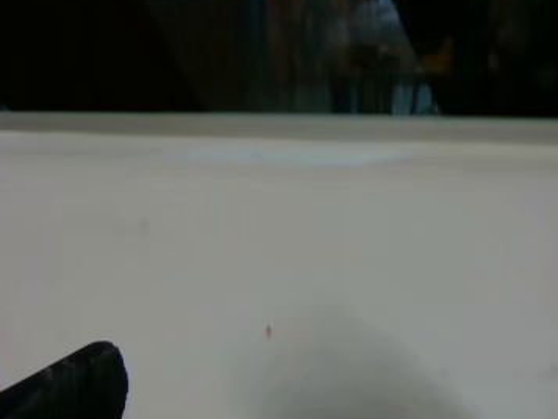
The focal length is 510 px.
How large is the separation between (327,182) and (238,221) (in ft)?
0.308

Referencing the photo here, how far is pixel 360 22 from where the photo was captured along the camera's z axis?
1.578ft

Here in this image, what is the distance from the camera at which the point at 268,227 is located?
18.37 inches

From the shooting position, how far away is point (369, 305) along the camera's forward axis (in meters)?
0.473

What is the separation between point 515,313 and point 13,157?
1.573 feet

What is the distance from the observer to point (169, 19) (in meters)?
0.539

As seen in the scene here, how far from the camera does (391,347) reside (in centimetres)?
48.7

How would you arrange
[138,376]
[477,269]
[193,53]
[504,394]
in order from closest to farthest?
1. [477,269]
2. [504,394]
3. [193,53]
4. [138,376]

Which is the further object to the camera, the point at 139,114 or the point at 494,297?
the point at 139,114

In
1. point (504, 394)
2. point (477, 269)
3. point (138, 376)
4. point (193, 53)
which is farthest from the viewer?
point (138, 376)

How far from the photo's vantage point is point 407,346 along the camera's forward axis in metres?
0.481

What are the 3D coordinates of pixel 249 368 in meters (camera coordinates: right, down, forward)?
(-0.028, 0.166, 0.552)

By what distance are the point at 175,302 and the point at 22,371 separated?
24.2 centimetres

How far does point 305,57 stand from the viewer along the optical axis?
51.1 cm

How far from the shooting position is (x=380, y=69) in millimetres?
493

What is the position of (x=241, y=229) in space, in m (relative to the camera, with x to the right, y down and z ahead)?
(-0.032, 0.017, 0.476)

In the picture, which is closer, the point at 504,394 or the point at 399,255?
the point at 399,255

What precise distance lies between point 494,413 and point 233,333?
0.902 feet

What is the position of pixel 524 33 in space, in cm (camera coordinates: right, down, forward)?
(23.0, -16.6, 44.0)

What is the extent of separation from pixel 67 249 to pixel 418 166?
1.169 ft

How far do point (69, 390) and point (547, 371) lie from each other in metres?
0.476

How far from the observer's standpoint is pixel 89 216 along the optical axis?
1.697 feet

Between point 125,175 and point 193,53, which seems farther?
point 193,53
